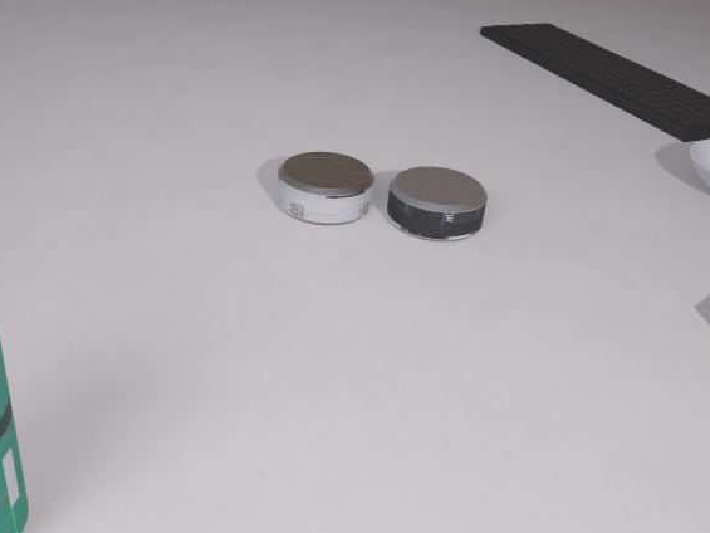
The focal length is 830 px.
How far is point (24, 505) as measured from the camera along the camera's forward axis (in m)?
0.399

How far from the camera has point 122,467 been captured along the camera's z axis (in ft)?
1.474

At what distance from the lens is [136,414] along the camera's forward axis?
0.486 metres

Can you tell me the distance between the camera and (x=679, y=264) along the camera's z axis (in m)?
0.708

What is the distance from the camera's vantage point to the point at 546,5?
4.926 feet

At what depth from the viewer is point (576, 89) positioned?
109.6cm

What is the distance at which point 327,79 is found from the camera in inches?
41.07

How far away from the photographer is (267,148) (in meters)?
0.841

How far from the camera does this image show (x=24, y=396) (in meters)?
0.490
